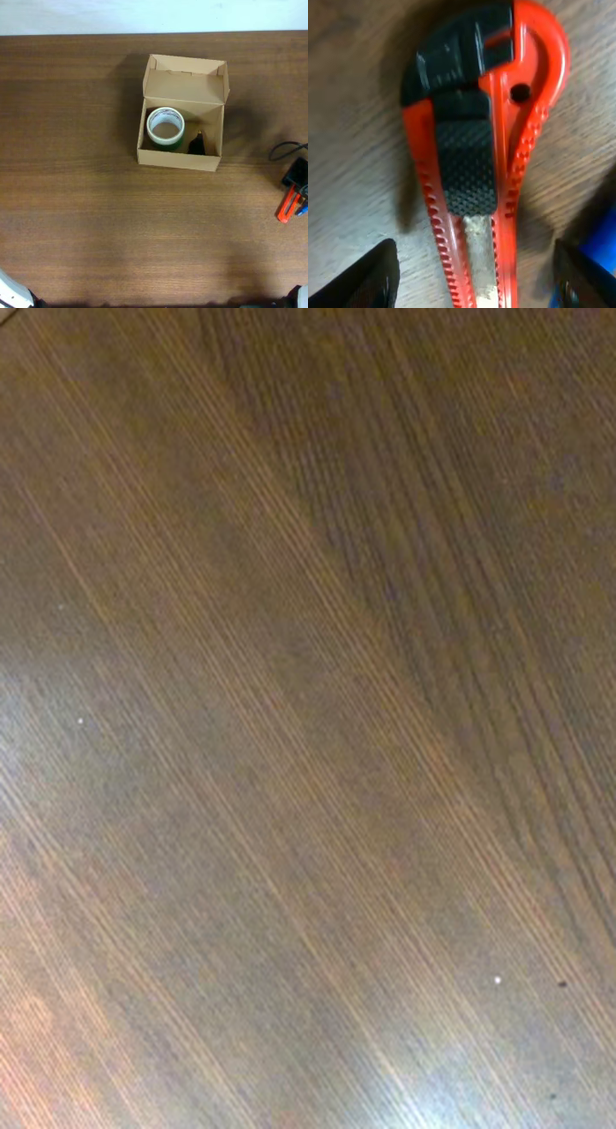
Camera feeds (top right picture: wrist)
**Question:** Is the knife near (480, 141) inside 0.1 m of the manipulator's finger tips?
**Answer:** yes

